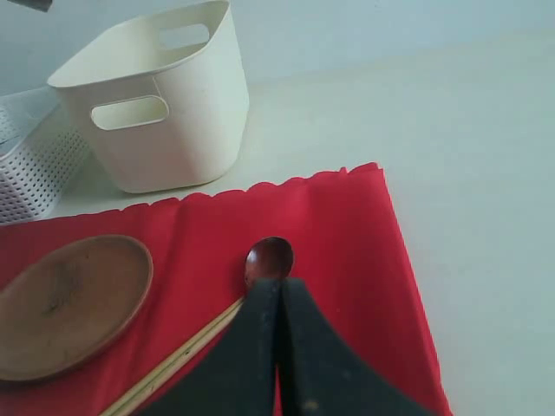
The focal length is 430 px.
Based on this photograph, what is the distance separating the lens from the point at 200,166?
474 millimetres

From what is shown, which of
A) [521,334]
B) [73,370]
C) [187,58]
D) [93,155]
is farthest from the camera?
[93,155]

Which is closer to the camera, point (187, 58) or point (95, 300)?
point (95, 300)

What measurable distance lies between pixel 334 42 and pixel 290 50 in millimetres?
67

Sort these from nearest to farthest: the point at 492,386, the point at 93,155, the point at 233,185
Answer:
1. the point at 492,386
2. the point at 233,185
3. the point at 93,155

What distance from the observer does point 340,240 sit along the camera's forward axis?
1.179ft

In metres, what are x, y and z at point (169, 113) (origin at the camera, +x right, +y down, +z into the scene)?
(-0.106, -0.078, 0.426)

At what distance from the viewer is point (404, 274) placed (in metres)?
0.316

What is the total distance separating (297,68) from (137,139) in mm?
323

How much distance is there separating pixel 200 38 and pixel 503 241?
0.490 m

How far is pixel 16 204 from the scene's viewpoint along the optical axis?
49.1 centimetres

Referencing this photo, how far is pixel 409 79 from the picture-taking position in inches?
23.02

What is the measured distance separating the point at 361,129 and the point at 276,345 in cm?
43.5

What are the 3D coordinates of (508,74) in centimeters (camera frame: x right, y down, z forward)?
(28.9, -14.4, 53.5)

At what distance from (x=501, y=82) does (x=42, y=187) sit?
56.5 cm

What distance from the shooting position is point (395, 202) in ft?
1.292

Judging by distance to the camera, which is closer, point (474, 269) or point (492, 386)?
point (492, 386)

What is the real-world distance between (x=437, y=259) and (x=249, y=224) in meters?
0.169

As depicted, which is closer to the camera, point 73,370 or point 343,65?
point 73,370

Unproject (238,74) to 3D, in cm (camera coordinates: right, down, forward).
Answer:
(-4.8, -15.0, 54.7)

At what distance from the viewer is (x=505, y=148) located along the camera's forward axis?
16.63 inches

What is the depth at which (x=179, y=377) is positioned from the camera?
0.296m

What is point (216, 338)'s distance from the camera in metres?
0.314
